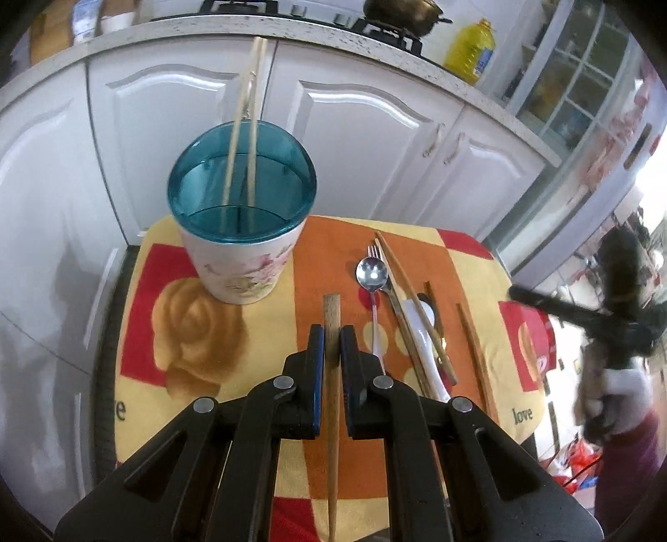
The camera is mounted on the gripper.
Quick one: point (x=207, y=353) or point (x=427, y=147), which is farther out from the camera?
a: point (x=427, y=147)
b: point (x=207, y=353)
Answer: a: point (x=427, y=147)
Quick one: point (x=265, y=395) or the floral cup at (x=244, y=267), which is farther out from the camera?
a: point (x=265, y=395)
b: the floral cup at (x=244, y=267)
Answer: b: the floral cup at (x=244, y=267)
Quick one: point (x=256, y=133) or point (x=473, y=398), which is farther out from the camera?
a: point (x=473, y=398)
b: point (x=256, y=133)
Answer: a: point (x=473, y=398)
